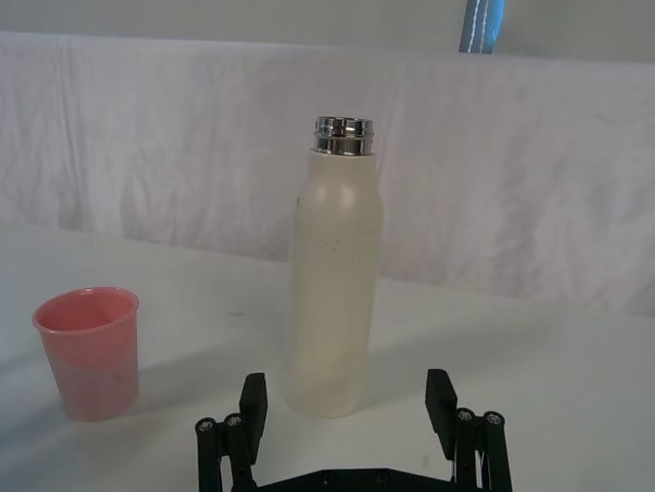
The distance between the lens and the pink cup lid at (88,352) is 273 millimeters.
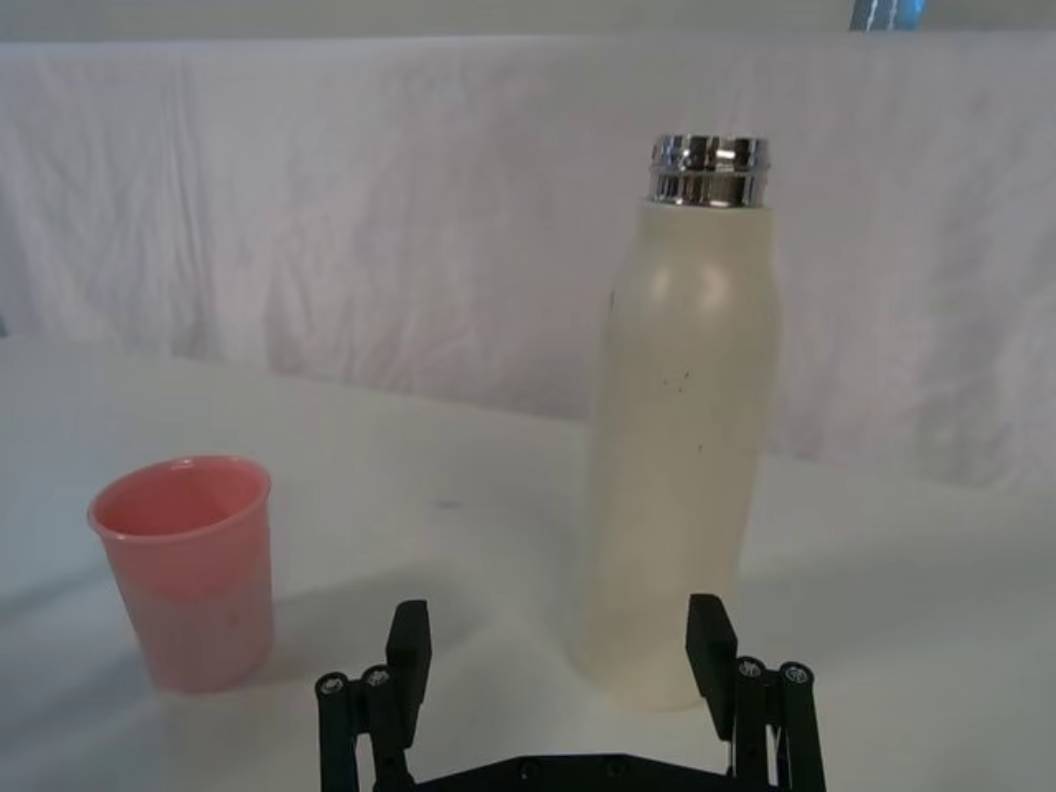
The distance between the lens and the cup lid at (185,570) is 244 millimeters.
